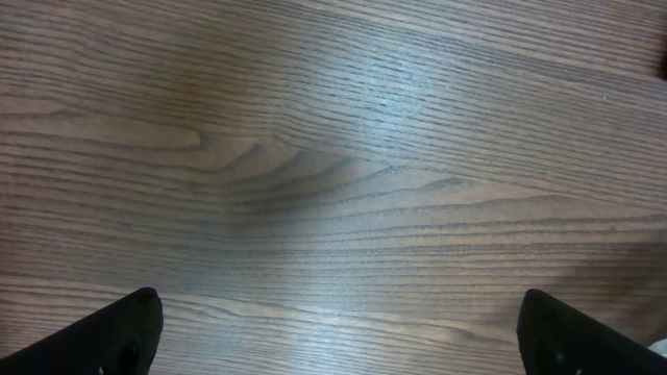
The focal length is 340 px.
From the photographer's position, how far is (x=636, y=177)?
26.6cm

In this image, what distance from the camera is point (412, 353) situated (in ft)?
0.949

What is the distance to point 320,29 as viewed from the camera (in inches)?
8.49

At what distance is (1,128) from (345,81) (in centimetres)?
22.1

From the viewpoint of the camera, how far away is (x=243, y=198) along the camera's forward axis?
240 millimetres

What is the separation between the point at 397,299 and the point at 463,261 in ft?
0.199

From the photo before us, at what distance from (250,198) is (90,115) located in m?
0.114

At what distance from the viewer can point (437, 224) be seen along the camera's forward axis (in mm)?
259

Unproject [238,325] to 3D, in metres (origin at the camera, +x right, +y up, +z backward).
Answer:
(-0.076, -0.108, -0.265)

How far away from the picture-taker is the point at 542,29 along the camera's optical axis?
0.229 meters

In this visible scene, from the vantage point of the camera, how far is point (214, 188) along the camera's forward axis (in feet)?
0.773

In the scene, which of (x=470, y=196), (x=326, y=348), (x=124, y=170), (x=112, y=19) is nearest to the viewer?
(x=112, y=19)

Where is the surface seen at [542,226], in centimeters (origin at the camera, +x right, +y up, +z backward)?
(16.6, -3.0, -26.9)

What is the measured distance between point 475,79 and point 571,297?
0.209 metres

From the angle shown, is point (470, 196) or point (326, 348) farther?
point (326, 348)

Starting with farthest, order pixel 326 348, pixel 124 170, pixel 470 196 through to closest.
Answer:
pixel 326 348 > pixel 470 196 > pixel 124 170

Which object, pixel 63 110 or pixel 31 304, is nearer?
pixel 63 110

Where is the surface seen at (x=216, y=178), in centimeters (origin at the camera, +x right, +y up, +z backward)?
(-8.2, 0.7, -23.4)

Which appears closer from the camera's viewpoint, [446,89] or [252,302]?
[446,89]

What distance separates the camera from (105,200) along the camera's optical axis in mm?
230

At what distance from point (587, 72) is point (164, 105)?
294 millimetres

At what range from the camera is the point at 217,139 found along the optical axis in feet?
0.745

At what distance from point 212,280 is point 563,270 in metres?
0.286
